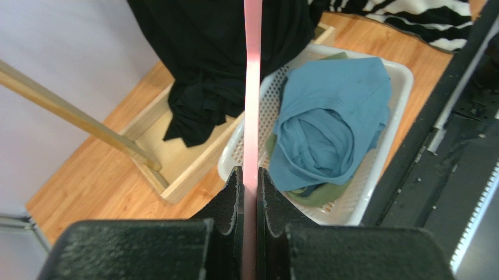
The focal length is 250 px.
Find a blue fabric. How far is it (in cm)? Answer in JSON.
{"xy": [330, 125], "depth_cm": 44.5}
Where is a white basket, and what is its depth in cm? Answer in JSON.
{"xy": [342, 212], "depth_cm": 45.3}
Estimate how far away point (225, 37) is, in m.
0.516
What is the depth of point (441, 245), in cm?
43.0
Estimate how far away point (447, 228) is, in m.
0.438
